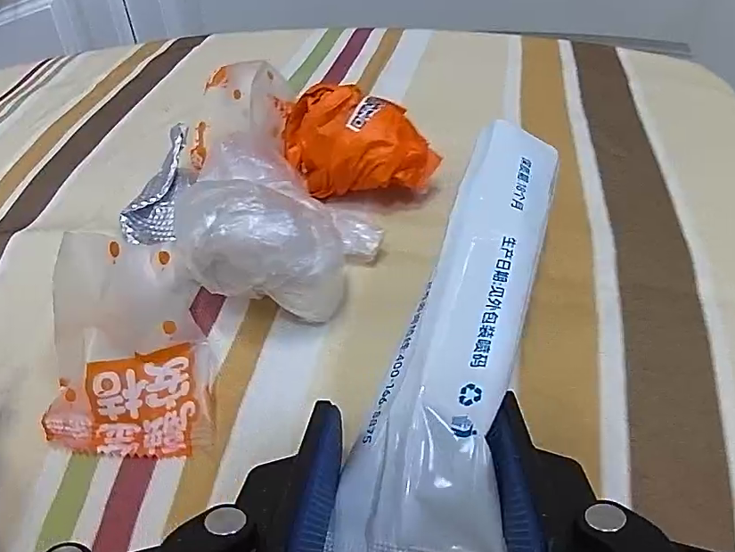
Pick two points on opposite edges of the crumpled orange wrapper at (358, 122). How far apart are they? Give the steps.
Actual size ≈ 4.0 cm
Edge pixels: (356, 85), (364, 193)
Size in the image = √((364 - 356)² + (193 - 85)²) = 108 px
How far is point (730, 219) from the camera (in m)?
0.192
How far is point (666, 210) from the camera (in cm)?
19.6
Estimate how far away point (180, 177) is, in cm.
20.1
